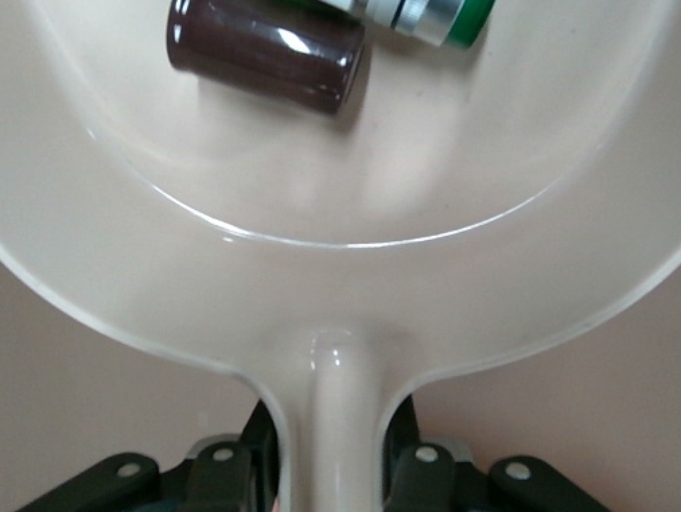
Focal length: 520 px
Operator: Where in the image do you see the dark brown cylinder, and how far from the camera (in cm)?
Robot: column 267, row 39, 17.6 cm
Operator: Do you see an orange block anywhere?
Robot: No
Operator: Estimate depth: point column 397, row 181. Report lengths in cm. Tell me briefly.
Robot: 20.0 cm.
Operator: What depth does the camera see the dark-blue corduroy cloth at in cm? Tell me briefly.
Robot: No dark-blue corduroy cloth in view, so I can't say.
